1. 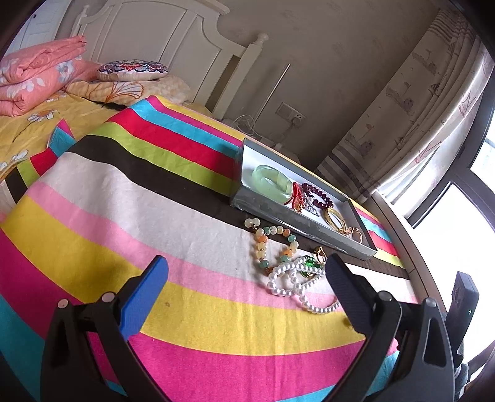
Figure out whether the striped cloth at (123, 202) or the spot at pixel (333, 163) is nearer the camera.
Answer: the striped cloth at (123, 202)
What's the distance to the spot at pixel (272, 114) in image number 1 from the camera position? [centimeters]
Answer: ~103.8 cm
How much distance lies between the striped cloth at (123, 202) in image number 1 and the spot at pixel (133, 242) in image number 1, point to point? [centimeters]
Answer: ~4.3 cm
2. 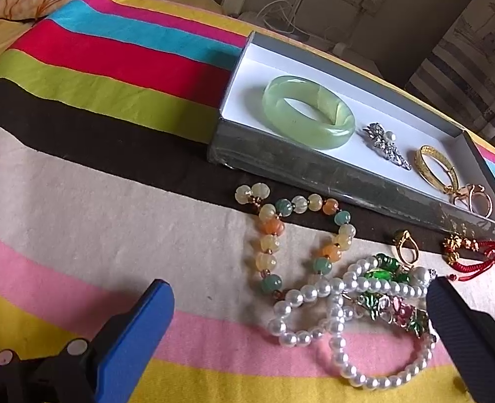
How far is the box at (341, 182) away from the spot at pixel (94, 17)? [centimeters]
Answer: ~31.7 cm
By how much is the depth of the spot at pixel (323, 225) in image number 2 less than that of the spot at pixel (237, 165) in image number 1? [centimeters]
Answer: 9.6 cm
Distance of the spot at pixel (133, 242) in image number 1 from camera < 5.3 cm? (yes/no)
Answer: no
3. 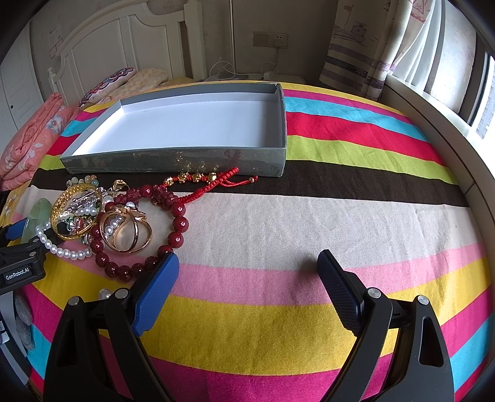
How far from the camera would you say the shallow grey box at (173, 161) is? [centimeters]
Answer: ~15.5 cm
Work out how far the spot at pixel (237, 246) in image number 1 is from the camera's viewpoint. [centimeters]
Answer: ~18.9 cm
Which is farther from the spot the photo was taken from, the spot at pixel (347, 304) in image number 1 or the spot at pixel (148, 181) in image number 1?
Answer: the spot at pixel (148, 181) in image number 1
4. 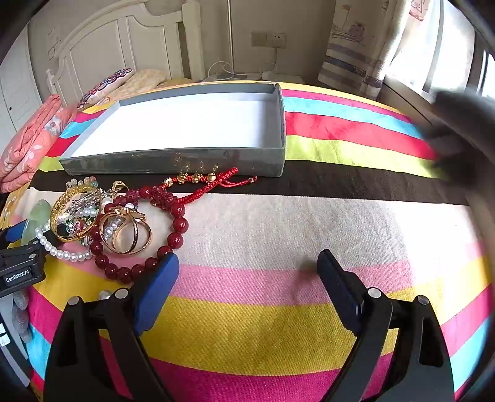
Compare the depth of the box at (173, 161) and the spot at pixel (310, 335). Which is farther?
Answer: the box at (173, 161)
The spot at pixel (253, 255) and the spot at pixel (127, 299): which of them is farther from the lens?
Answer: the spot at pixel (253, 255)
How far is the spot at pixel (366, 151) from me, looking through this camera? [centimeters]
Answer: ~19.3 cm
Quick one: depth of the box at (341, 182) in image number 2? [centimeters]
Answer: ~18.1 cm
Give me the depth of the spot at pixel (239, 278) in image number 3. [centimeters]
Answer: ~11.3 cm
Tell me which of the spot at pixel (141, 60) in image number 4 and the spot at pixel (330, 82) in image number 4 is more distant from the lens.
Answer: the spot at pixel (141, 60) in image number 4
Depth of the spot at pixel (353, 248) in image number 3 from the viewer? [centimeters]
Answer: ~12.2 cm
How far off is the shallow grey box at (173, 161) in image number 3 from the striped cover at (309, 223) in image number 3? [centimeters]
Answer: ~12.4 cm
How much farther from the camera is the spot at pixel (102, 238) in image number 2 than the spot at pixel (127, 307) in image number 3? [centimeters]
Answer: 7.3 cm
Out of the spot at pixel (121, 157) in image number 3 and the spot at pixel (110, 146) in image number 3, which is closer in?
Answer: the spot at pixel (121, 157) in image number 3
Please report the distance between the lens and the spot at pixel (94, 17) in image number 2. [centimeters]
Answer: ~26.9 cm
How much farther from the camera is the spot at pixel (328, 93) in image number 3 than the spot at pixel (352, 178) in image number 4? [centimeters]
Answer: 14.4 cm
